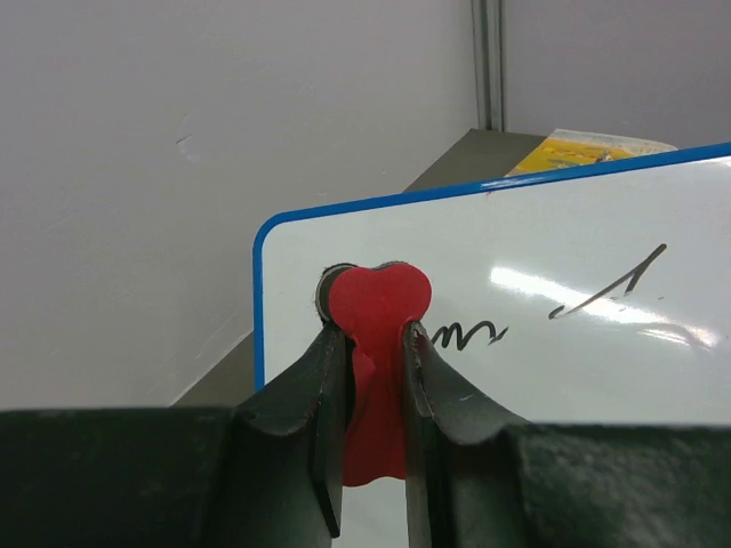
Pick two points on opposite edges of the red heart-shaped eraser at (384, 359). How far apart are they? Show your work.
True size: about 6.0 cm
Edge pixels: (377, 270), (395, 477)
Size in the image = sqrt((395 - 377)^2 + (477 - 270)^2) = 208 px
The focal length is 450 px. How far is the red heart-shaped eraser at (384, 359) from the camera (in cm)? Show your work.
Depth = focal length * true size / size in the image = 450 * 6.0 / 208 = 13.0 cm
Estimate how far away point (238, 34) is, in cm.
32.1
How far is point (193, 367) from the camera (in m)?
0.369
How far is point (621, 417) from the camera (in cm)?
17.8
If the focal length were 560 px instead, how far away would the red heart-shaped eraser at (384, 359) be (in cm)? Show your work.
Depth = focal length * true size / size in the image = 560 * 6.0 / 208 = 16.2 cm
